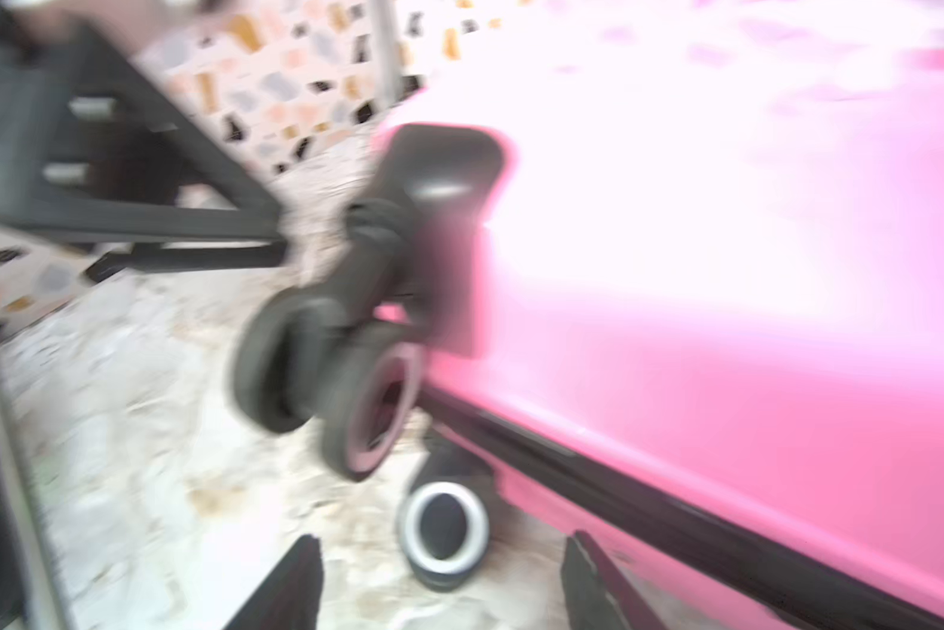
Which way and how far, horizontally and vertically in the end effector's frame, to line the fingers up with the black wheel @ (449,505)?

0.2 centimetres to the right; 10.8 centimetres down

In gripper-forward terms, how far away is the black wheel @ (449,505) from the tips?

roughly 10.7 centimetres

